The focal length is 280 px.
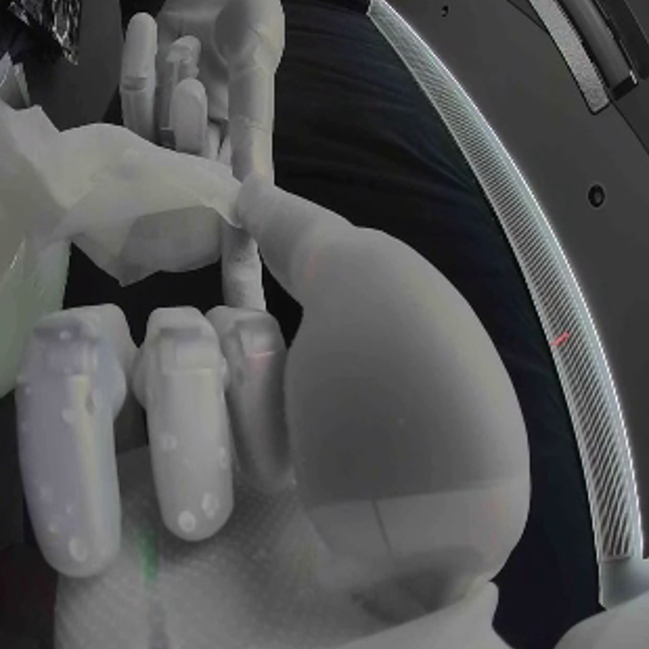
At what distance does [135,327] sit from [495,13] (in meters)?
2.056

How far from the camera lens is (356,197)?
3.227ft

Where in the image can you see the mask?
(118, 199)

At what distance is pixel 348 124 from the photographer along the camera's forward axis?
1138 mm

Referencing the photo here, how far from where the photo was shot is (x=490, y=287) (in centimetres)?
113.3

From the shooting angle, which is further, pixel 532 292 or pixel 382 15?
pixel 382 15

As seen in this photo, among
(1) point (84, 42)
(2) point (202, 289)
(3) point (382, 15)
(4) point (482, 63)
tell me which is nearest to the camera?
(1) point (84, 42)

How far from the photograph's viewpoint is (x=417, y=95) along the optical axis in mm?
1570

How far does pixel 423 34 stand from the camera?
1.522 metres

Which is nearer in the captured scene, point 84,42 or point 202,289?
point 84,42

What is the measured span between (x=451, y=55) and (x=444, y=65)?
76 mm

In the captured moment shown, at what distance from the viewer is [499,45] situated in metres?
1.081

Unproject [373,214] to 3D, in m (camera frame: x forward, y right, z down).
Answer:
(0.987, 0.184, -0.318)

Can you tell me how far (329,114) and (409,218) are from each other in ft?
1.709

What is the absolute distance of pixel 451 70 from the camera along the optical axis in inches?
55.72

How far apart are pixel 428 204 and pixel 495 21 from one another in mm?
1062

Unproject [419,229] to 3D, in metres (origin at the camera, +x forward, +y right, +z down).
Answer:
(1.068, 0.387, -0.298)

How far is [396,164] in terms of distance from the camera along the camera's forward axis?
116.8 centimetres
